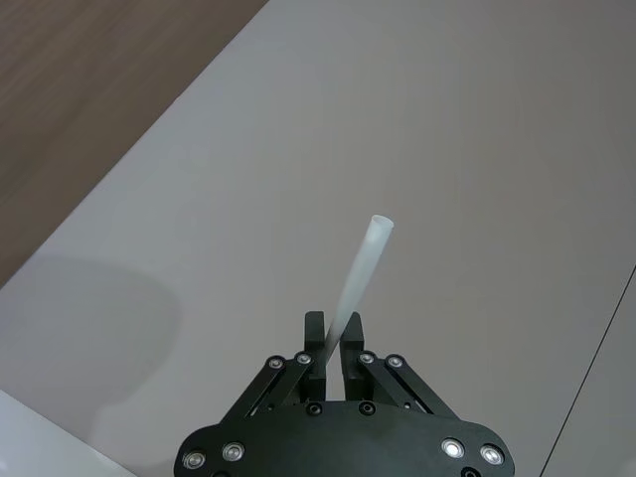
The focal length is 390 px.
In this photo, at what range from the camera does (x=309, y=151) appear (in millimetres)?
704

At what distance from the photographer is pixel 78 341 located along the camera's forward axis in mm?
621

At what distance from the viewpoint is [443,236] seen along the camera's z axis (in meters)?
0.726

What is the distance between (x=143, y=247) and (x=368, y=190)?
1.319ft

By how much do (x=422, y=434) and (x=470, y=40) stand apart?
0.837 m

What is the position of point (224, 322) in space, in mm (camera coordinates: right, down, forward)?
(-160, 141, 671)

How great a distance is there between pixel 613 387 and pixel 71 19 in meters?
1.022

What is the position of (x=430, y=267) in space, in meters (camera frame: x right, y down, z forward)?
(0.208, 0.050, 0.717)

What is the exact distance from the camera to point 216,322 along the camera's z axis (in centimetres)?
66.9

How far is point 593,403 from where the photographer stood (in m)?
0.741

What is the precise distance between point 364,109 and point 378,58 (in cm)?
10.5

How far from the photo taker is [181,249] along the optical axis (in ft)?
2.170

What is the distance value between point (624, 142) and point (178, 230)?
89.9cm

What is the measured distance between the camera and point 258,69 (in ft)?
2.288

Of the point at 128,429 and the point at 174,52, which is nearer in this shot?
the point at 174,52

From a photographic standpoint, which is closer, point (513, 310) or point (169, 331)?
point (169, 331)

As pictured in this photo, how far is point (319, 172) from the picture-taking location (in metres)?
0.706

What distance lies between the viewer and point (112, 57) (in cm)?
45.5

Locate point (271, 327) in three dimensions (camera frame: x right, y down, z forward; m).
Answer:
(-0.079, 0.152, 0.687)

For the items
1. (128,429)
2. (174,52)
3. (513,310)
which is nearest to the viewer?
(174,52)

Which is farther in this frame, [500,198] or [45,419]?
[500,198]

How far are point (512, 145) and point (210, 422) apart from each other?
757mm

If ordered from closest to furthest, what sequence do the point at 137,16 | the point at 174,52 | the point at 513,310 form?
1. the point at 137,16
2. the point at 174,52
3. the point at 513,310
